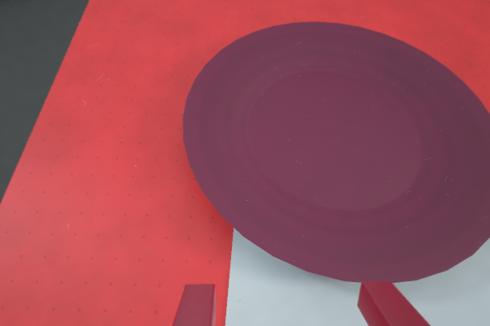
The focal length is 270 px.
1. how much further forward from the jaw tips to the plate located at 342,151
15.7 centimeters
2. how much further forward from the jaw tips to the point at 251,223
9.5 centimeters
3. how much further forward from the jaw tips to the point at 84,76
22.3 centimeters
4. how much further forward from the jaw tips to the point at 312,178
13.7 centimeters
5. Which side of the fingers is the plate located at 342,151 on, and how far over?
Right 7.6 centimeters
